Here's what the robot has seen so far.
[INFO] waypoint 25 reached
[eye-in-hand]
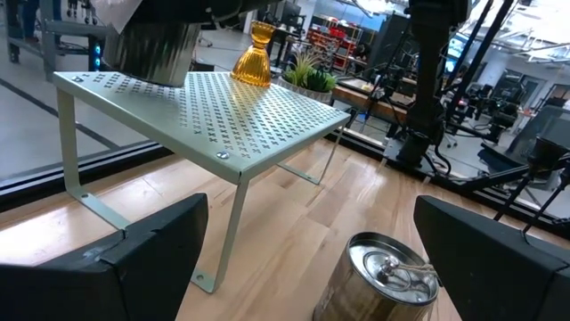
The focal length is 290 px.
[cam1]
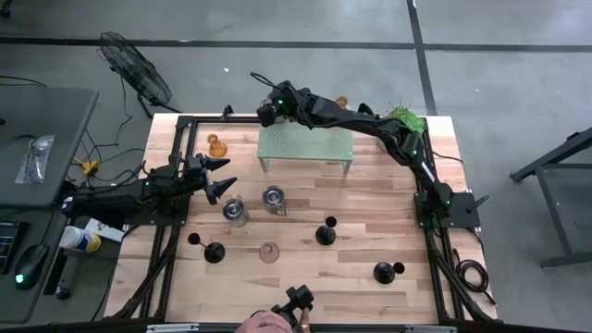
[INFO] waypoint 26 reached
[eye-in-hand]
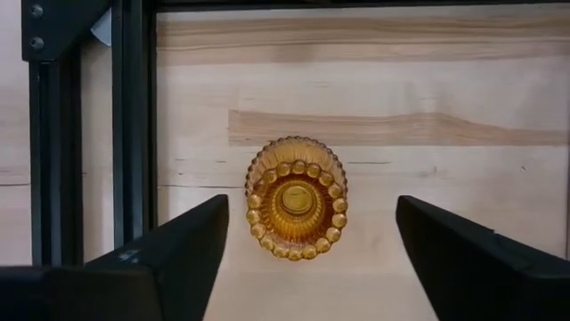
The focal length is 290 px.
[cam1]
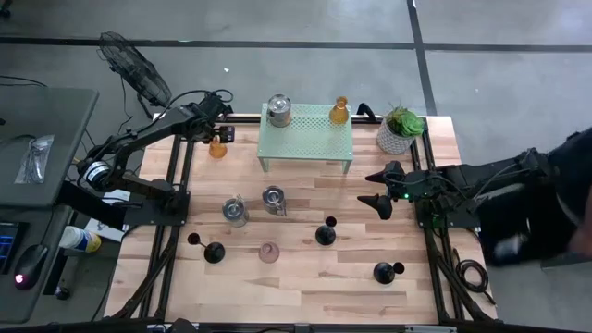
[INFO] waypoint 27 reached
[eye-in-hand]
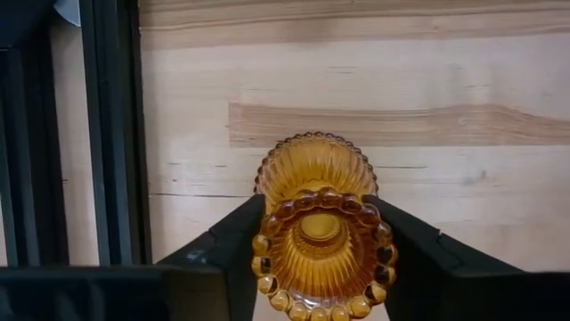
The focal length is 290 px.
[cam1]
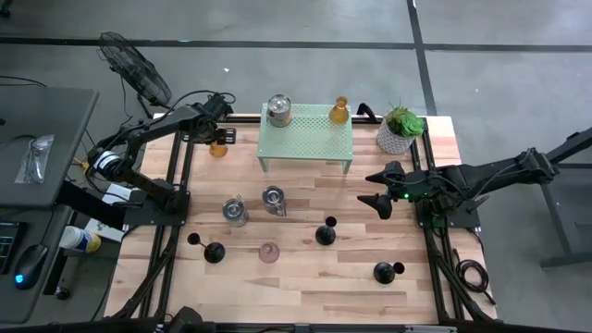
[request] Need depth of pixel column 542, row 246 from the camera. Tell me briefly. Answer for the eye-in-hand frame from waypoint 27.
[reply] Estimated at 15.9 cm.
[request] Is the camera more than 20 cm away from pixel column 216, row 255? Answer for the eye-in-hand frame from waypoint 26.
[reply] no
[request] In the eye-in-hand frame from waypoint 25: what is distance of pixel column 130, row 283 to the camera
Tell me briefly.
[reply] Close to 6.3 cm.
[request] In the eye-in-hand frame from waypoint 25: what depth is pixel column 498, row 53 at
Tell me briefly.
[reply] 289.6 cm from the camera.
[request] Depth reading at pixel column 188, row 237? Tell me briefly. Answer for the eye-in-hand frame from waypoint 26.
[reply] It's roughly 7.3 cm from the lens.
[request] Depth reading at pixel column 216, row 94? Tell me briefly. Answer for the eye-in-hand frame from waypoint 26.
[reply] 19.8 cm.
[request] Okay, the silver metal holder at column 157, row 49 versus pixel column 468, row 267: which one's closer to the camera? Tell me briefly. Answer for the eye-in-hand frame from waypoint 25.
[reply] The nearer one is pixel column 468, row 267.
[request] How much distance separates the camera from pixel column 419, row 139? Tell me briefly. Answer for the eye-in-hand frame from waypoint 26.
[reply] Around 19.5 cm.
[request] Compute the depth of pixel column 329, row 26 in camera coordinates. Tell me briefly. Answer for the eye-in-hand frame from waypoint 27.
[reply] About 15.5 cm from the camera.
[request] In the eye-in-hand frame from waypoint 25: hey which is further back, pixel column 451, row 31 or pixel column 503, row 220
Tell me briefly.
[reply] Pixel column 503, row 220 sits farther back.
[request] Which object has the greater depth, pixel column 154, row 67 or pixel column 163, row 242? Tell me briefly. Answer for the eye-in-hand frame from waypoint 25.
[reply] Pixel column 154, row 67, I'd say.
